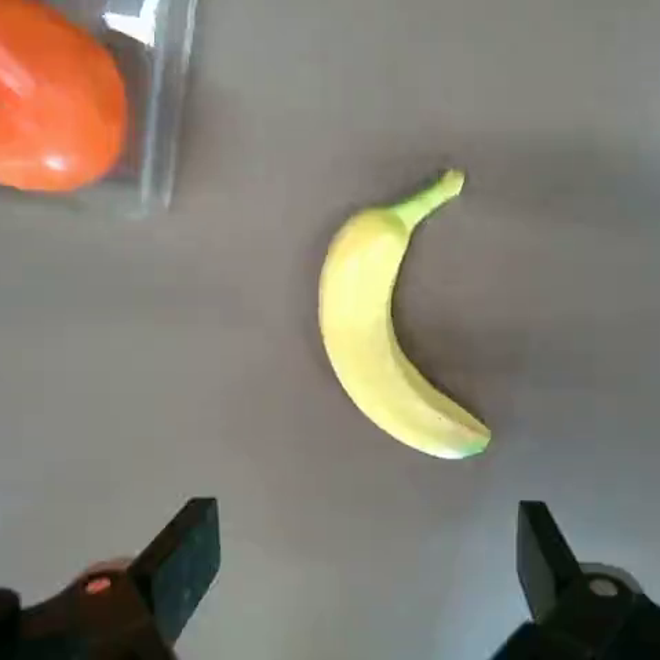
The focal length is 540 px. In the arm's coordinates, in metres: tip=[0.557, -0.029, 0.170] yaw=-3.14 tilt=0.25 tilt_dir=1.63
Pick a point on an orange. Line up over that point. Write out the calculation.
Orange: pixel (32, 88)
Where the gripper would land: (385, 326)
Offset right in the image ≈ -0.132 m
Offset up in the image ≈ 0.119 m
Image right, in the arm's axes = (cos(yaw), sin(yaw)) = (cos(-3.14), sin(-3.14)) = (-1.000, -0.002)
Image up, in the arm's axes = (-sin(yaw), cos(yaw)) = (0.002, -1.000)
Move = offset right · image right + offset up · image up = -0.132 · (-1.000, -0.002) + 0.119 · (0.002, -1.000) = (0.132, -0.119) m
Goal = tip + move = (0.557, -0.029) + (0.132, -0.119) = (0.689, -0.148) m
Length of the move = √(0.132² + (-0.119)²) = 0.178 m
Lined up before moving (within 0.02 m)? 0.178 ≥ 0.02, so no
